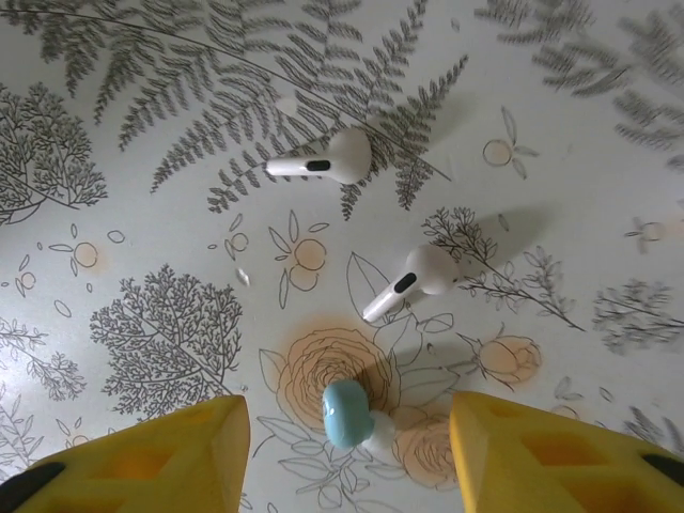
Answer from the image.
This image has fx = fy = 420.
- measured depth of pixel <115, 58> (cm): 14.0
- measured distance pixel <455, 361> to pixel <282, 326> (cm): 5.8
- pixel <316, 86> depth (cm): 13.3
